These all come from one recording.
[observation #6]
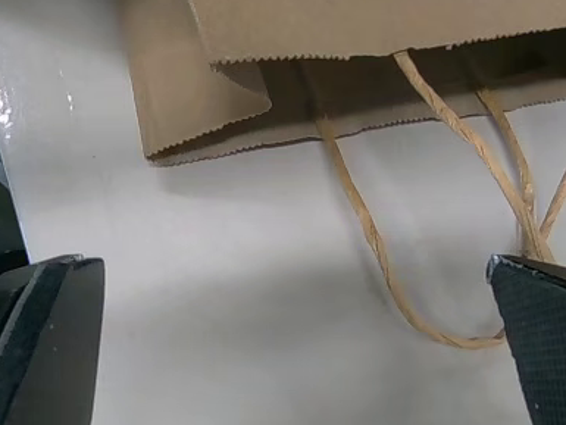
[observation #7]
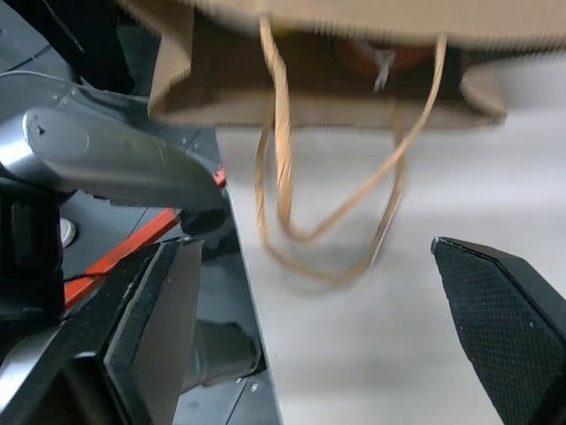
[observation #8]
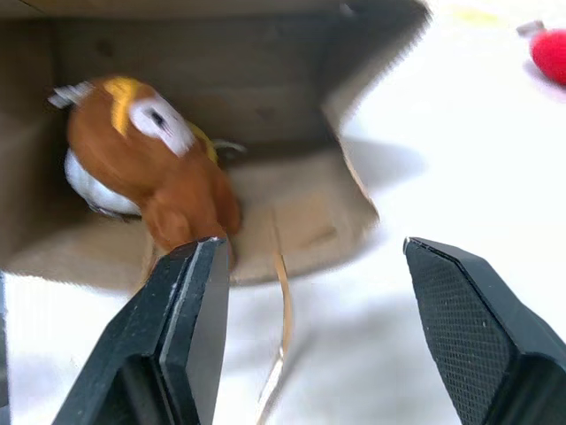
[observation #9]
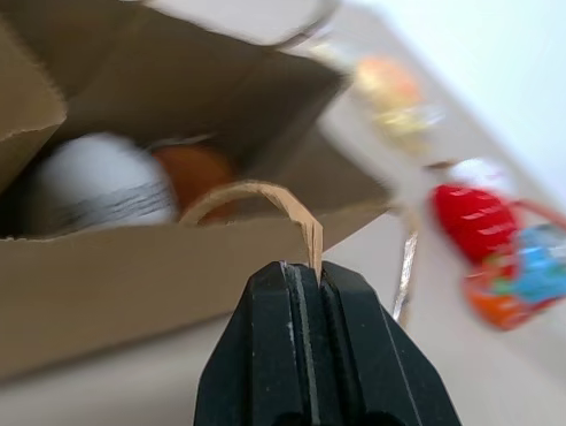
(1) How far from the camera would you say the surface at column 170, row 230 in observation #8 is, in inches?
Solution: 6.6 inches
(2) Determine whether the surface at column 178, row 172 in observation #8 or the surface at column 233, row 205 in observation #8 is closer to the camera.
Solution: the surface at column 178, row 172 in observation #8
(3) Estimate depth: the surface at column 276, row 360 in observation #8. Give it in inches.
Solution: 6.6 inches
